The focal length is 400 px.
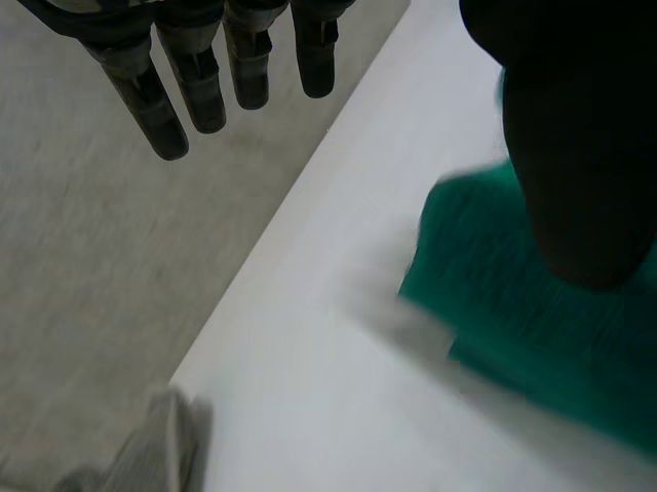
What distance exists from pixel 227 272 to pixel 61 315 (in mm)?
235

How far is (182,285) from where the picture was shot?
2.019 ft

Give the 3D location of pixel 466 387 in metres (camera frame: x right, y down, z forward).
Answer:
(0.061, 0.062, 0.179)

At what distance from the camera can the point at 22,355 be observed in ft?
1.799

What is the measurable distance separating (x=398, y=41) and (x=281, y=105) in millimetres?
203

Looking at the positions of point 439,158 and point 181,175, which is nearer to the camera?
point 439,158

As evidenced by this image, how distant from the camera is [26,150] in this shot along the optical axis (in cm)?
52.0

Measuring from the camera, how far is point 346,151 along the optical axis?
0.511 m

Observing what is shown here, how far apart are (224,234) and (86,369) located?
0.913ft

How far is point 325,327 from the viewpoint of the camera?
306 mm

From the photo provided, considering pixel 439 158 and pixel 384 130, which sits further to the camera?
pixel 384 130

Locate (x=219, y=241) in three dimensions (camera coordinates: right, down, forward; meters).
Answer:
(-0.172, -0.013, 0.628)

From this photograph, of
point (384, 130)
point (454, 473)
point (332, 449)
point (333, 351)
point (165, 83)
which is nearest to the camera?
point (454, 473)

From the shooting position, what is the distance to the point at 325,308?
323mm

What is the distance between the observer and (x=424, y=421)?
186 mm

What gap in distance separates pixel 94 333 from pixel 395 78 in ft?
1.793

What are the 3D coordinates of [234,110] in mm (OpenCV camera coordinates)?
(-144, -212, 611)

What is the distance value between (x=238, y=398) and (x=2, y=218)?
41.6 centimetres

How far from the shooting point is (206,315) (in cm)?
63.4

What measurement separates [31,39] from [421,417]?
0.632 m

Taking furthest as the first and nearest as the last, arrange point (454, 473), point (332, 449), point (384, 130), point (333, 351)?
1. point (384, 130)
2. point (333, 351)
3. point (332, 449)
4. point (454, 473)

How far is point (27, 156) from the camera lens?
52.1cm

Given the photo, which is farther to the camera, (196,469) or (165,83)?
(165,83)
